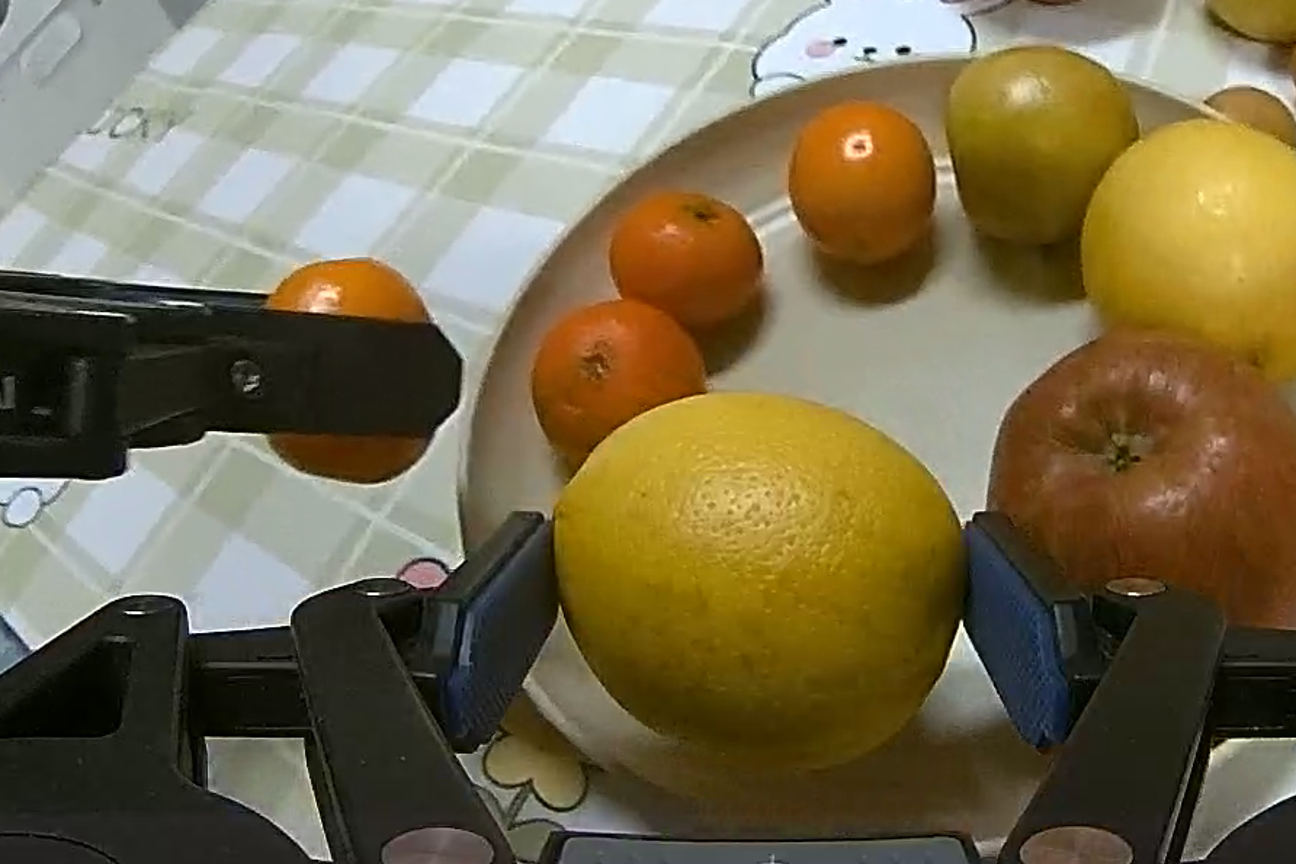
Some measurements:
| the plate at (926,353) to the tiny orange at (862,176) dist | 1.7 inches |
| width (the tiny orange at (862,176)) | 1.4 inches |
| proximity winner the yellow lemon at (756,555) vs the plate at (926,353) | the yellow lemon |
